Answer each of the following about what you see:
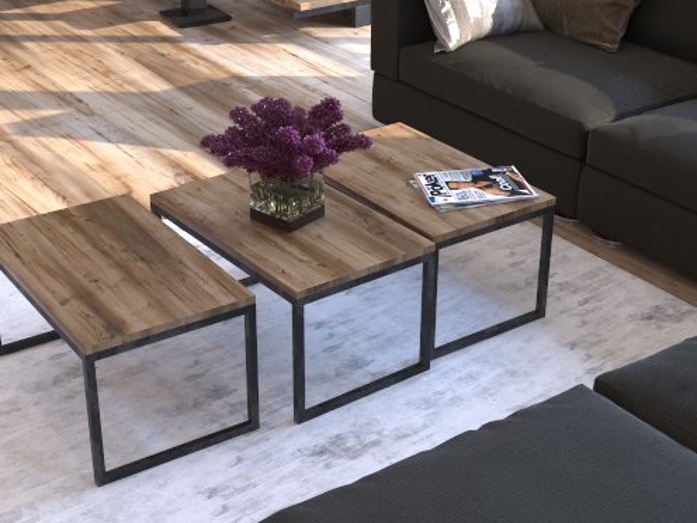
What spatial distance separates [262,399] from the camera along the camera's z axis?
9.73ft

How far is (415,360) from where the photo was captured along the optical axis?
10.3 ft

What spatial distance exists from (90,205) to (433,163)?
919mm

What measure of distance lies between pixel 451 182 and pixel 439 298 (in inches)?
14.2

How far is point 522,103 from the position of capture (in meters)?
3.86

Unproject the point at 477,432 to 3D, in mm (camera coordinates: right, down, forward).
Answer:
(234, 310, 2272)

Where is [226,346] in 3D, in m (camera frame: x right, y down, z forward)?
(-0.31, 0.22, 3.18)

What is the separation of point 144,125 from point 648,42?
1.83m

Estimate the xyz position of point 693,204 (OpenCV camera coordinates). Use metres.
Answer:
(0.94, -0.15, 3.39)

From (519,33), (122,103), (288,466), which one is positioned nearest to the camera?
(288,466)

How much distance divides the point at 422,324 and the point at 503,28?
162 centimetres

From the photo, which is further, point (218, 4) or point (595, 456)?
point (218, 4)

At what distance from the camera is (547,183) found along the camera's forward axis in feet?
12.7

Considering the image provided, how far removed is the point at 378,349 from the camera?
318cm

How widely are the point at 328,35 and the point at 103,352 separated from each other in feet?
10.9

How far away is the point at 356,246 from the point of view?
292cm

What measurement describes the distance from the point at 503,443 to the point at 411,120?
90.5 inches

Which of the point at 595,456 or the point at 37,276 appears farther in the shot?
the point at 37,276

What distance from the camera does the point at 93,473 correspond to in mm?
2709

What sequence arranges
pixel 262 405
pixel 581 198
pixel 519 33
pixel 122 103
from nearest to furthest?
pixel 262 405 < pixel 581 198 < pixel 519 33 < pixel 122 103

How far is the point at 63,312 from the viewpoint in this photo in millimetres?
2627

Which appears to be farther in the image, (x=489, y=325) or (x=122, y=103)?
(x=122, y=103)

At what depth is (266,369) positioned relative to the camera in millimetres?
3089
